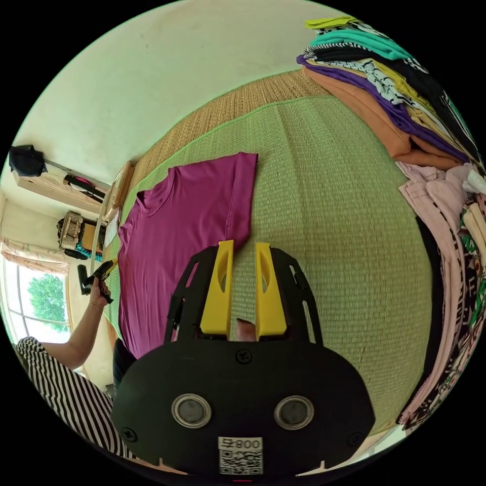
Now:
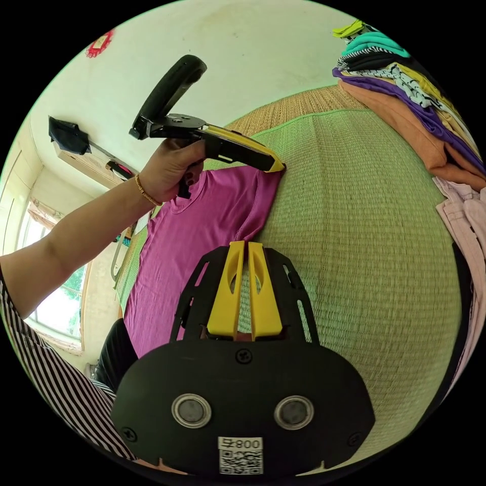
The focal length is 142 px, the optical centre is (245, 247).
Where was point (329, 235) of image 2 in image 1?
[308, 220]
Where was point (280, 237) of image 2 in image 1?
[265, 228]
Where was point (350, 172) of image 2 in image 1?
[319, 162]
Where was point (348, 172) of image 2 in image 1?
[317, 162]
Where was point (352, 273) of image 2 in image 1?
[332, 251]
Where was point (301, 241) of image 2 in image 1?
[285, 229]
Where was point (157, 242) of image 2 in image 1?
[134, 249]
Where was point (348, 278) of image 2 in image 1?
[329, 254]
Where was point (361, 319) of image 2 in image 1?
[345, 285]
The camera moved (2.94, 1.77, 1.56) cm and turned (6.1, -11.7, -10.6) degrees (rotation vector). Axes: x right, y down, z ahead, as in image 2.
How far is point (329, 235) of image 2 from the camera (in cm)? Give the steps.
In image 1: (308, 220)
Lens distortion: too large to triangulate
Depth by eye: about 16.0 cm
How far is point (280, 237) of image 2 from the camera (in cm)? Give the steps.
In image 1: (265, 228)
Lens distortion: small
With the camera's turn undone = (265, 228) rotated by (-6.1, 11.7, 10.6) degrees = (297, 250)
Disparity in x = 297 - 280 = 17 px
Pixels from centre = 297 - 245 = 52 px
Depth = (focal length * move right - pixels from centre * move ahead) / disparity = (142 * 2.94 - 52 * 1.56) / 17 = (417.48 - 81.12) / 17 = 336.36 / 17 = 19.8 cm
